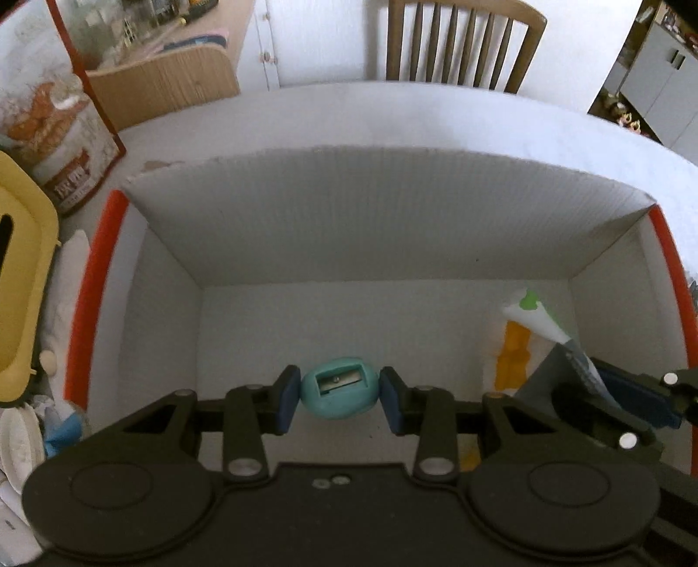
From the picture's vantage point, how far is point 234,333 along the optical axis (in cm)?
18.8

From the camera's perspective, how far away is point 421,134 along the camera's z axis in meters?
0.26

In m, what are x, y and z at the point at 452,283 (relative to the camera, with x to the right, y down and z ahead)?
(0.068, -0.010, 0.198)

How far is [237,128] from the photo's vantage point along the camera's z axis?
0.869 ft

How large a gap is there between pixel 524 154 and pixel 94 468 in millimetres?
349

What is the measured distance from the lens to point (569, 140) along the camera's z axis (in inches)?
10.47

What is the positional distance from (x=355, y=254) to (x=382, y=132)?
0.15 m

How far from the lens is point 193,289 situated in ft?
0.60

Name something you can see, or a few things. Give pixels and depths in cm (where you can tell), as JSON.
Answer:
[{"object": "white table", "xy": [436, 117], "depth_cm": 26.6}, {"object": "open white cardboard box", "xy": [384, 217], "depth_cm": 14.3}, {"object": "crumpled printed packet", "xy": [541, 320]}, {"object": "wooden chair", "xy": [467, 48], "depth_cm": 64.5}, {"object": "yellow container", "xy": [22, 279]}, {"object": "teal egg-shaped pencil sharpener", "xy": [337, 387], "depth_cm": 12.6}]

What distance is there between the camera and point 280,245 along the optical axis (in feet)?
0.53

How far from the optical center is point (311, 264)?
0.586 feet

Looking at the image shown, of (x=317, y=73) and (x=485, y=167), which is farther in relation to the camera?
(x=317, y=73)

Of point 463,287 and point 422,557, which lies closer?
point 422,557

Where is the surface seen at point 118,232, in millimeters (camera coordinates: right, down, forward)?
(-92, -27, 107)

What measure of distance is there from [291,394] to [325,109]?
269 millimetres

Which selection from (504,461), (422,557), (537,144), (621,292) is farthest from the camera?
(537,144)

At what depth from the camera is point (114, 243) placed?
10.5 cm

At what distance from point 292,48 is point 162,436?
974mm
